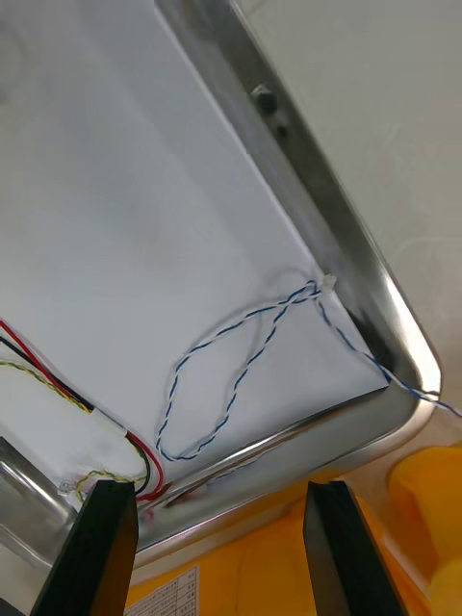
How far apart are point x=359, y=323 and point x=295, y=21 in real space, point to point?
131 mm
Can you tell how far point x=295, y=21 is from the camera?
146 mm
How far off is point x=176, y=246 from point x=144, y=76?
71 mm
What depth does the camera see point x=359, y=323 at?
184 mm
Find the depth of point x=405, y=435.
180 mm
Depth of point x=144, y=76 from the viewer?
152 mm
